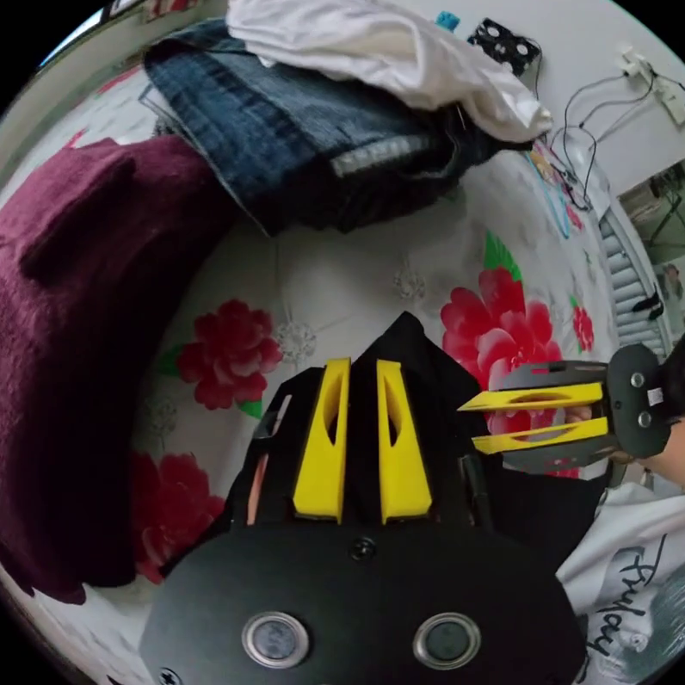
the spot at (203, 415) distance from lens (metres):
0.18
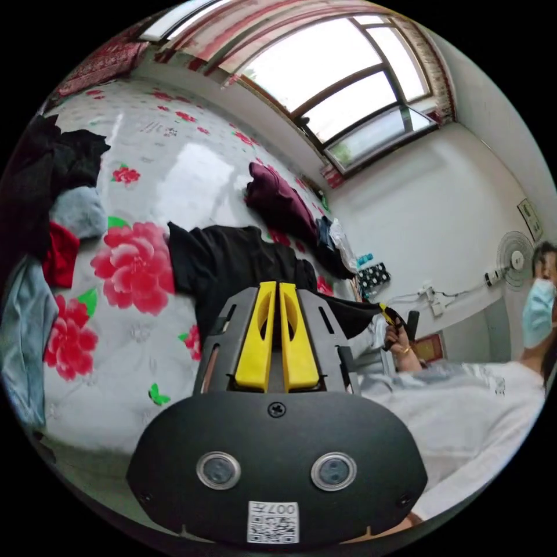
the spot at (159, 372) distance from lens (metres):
0.23
